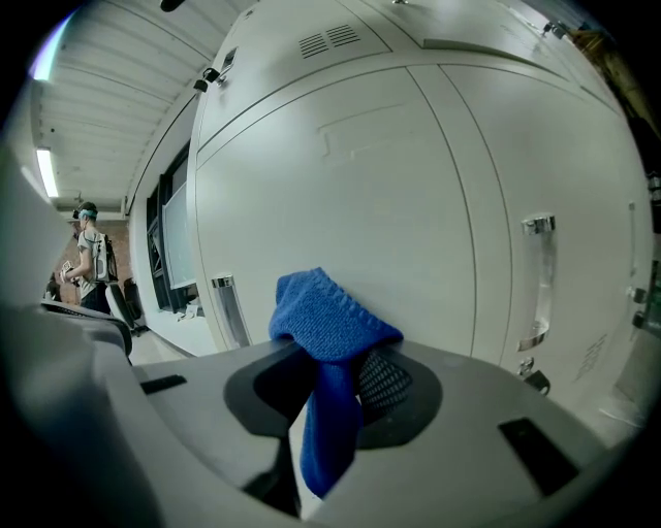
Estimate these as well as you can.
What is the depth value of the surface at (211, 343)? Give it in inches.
37.6 inches.
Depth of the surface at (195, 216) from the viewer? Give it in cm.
15.7 centimeters.
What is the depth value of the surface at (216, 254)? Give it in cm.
14.9 centimeters.
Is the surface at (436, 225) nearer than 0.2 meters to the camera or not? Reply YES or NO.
YES.
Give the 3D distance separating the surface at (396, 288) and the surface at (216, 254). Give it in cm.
18.0 centimeters.
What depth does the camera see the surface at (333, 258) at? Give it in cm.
10.9 centimeters.
